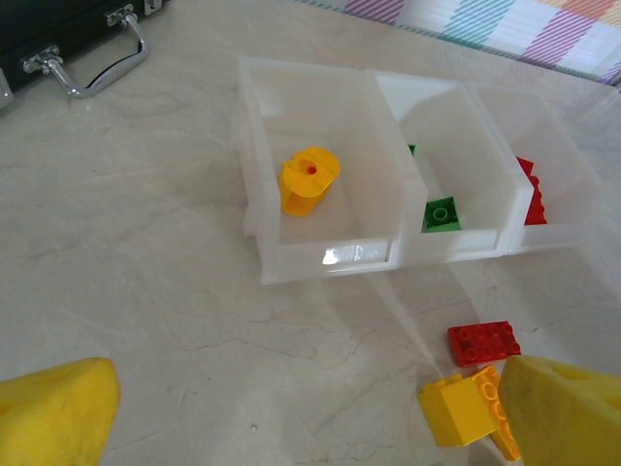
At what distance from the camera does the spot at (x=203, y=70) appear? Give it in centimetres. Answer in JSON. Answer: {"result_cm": 40.3}
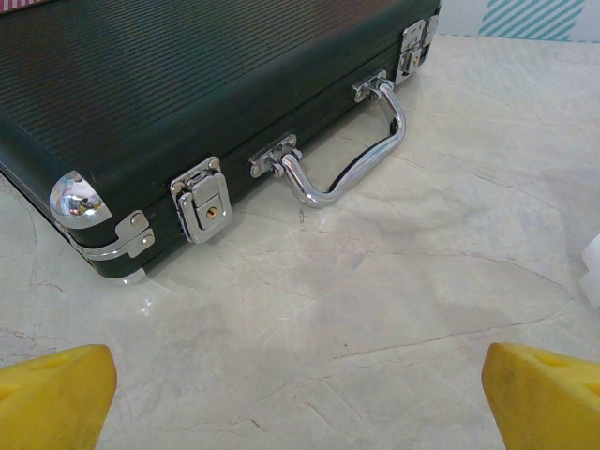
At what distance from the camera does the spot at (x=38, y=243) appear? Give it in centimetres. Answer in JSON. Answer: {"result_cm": 19.9}
